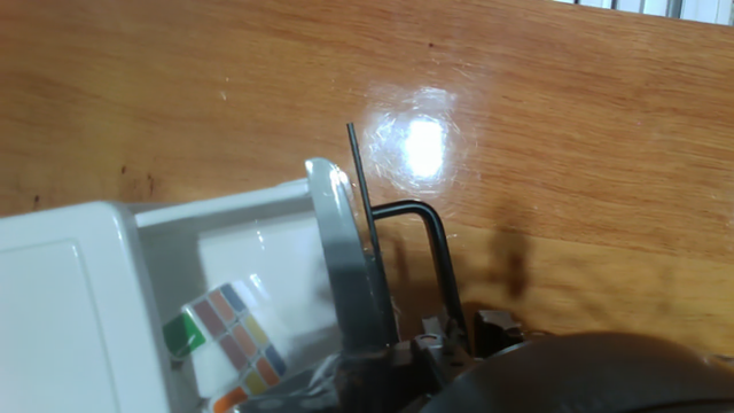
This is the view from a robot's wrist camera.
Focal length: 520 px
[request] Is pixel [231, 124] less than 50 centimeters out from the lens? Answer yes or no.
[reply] Yes.
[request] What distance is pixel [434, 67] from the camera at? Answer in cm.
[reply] The camera is 36.6 centimeters from pixel [434, 67].
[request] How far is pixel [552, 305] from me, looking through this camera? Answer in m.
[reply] About 0.370 meters.
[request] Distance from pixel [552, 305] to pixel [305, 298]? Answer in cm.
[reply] Straight line: 19.2 centimeters.
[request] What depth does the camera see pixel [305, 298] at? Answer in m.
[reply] About 0.268 meters.
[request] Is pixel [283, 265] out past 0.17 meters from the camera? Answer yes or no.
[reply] Yes.
